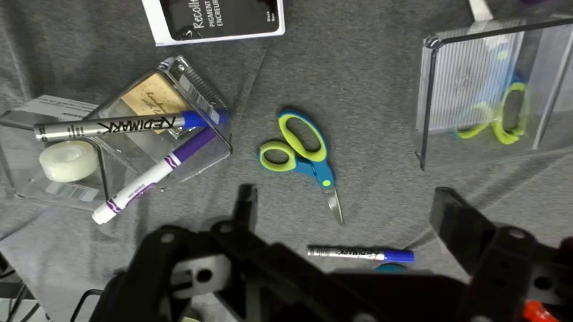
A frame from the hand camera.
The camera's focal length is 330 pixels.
(1) Has the blue-capped marker at column 358, row 254 got more than 80 cm of space between it and the camera?
Solution: No.
(2) depth check: the spot at pixel column 318, row 264 vs the spot at pixel column 394, row 291, which is farther
Solution: The spot at pixel column 318, row 264.
(3) Using depth, how far is the blue-capped marker at column 358, row 254 from the spot at pixel column 438, row 207?
Solution: 38.7 cm.
(4) Distance of the spot at pixel column 469, row 211 from the lens?
Solution: 13.2 cm.
(5) need distance the spot at pixel column 209, row 222 to the spot at pixel column 318, row 264
Solution: 19.3 cm.
